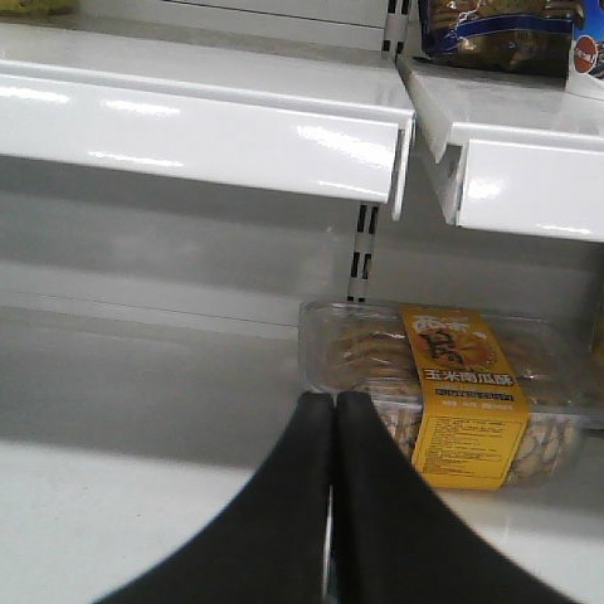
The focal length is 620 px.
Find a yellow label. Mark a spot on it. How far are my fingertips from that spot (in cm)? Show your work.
Where the fingertips would meet: at (337, 436), depth ~ 12.0 cm
Yellow label: at (476, 405), depth ~ 42.4 cm
Ahead = object depth - fingertip depth = 42.4 - 12.0 = 30.4 cm
Right of the fingertips ~ 9.5 cm
Down from the fingertips ~ 5.5 cm
Distance = sqrt(ahead**2 + right**2 + down**2) = sqrt(30.4**2 + 9.5**2 + 5.5**2) = 32.3 cm
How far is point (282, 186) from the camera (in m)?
0.223
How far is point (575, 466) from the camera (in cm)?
52.2
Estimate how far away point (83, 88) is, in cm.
22.0
